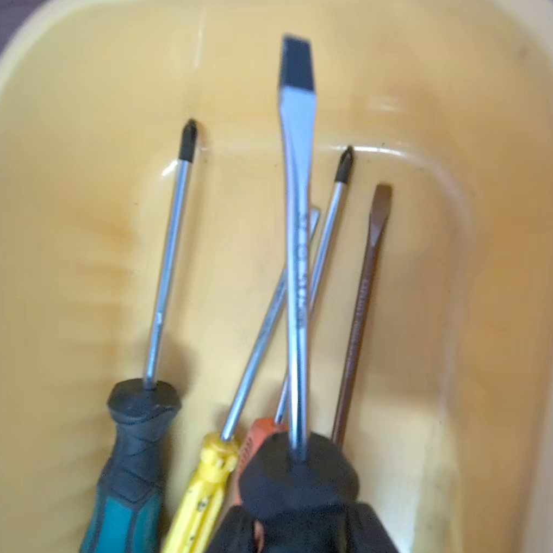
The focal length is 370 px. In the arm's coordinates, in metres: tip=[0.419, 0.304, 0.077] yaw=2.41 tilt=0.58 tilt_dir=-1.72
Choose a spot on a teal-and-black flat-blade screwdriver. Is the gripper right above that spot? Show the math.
Teal-and-black flat-blade screwdriver: pixel (297, 245)
Where the gripper would land: (286, 526)
Offset right in the picture ≈ 0.008 m
Offset up in the picture ≈ 0.064 m
Picture right, in the arm's axes = (cos(yaw), sin(yaw)) = (cos(2.41), sin(2.41)) = (-0.744, 0.668)
Picture up, in the arm's axes = (-sin(yaw), cos(yaw)) = (-0.668, -0.744)
Move = offset right × picture right + offset up × picture up = 0.008 × (-0.744, 0.668) + 0.064 × (-0.668, -0.744) = (-0.049, -0.042) m
New position = tip + move = (0.419, 0.304) + (-0.049, -0.042) = (0.370, 0.262) m
Length of the move = √((-0.049)² + (-0.042)²) = 0.065 m
Lined up (within 0.02 m)? 0.065 ≥ 0.02, so no
